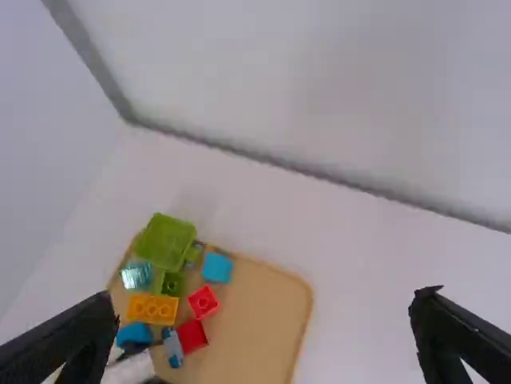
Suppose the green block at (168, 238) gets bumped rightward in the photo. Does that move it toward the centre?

Yes

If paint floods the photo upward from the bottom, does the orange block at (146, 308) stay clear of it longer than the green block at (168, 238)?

No

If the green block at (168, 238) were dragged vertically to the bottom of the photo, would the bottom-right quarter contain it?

No

